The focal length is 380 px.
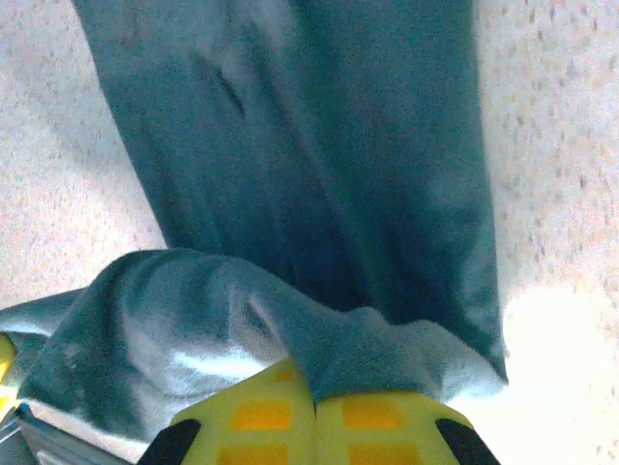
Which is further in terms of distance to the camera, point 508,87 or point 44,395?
point 508,87

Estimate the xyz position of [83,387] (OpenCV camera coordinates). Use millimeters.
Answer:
(-77, 51, 127)

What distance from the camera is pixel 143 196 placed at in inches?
11.00

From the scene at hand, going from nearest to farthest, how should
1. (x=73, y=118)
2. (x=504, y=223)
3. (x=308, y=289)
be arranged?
(x=504, y=223) → (x=308, y=289) → (x=73, y=118)

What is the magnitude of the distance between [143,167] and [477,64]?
0.713ft

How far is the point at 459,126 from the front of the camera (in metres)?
0.164

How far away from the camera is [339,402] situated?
7.0cm

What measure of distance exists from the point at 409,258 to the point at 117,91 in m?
0.219

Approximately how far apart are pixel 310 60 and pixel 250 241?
4.46 inches

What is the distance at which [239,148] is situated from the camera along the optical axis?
0.221 meters

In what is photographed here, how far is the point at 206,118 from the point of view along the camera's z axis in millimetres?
225

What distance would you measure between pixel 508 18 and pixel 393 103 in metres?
0.053

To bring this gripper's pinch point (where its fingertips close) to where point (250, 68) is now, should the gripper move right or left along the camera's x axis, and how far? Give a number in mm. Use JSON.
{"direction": "left", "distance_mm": 33}

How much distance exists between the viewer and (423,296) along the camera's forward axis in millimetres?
195

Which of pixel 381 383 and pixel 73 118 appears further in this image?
pixel 73 118

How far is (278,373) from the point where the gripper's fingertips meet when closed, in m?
0.016

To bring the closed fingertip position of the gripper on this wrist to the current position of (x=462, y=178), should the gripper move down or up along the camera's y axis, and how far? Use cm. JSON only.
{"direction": "up", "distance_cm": 6.0}

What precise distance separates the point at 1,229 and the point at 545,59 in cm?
51.0

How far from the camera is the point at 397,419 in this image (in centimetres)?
6.5

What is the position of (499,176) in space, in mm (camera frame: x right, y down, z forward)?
(83, -26, 165)

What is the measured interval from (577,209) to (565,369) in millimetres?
81

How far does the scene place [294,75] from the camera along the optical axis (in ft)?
0.610

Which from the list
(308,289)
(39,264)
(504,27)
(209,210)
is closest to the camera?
(504,27)

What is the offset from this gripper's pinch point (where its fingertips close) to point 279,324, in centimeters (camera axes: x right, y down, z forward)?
(-1.0, -1.2, 0.6)

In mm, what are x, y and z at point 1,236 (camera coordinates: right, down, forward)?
(-346, 1, 418)

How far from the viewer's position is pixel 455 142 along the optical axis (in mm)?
166

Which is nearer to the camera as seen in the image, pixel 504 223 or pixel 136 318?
pixel 136 318
